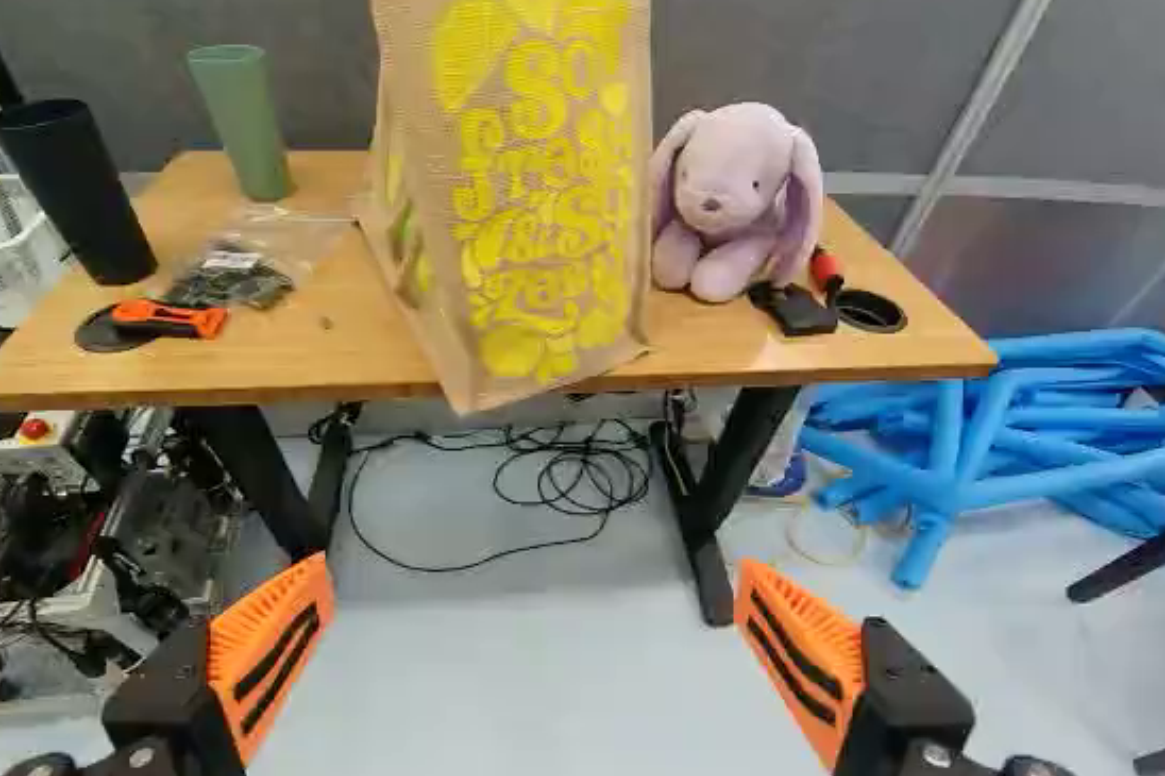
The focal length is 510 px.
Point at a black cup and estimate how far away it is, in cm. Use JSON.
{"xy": [52, 137], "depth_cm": 45.8}
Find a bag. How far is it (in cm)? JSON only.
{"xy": [504, 215], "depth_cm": 37.2}
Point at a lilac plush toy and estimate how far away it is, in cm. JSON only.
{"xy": [736, 183], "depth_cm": 51.4}
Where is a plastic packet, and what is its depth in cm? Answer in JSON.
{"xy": [260, 258], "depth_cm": 58.1}
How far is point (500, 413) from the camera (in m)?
1.405
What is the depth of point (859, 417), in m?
1.390
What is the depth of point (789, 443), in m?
1.166
